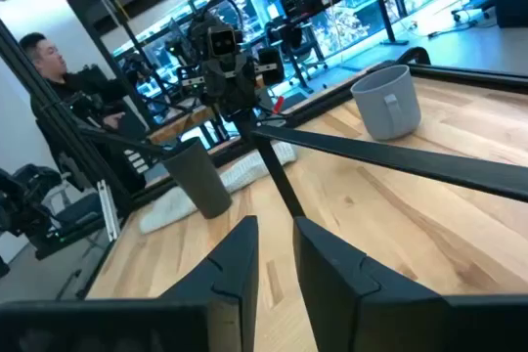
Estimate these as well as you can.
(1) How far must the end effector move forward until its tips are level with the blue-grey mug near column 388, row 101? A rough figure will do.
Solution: 358 millimetres
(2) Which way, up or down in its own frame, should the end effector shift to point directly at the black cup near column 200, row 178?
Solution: down
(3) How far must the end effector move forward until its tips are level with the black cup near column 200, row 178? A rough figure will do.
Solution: 389 millimetres
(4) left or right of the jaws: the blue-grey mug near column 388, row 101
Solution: right
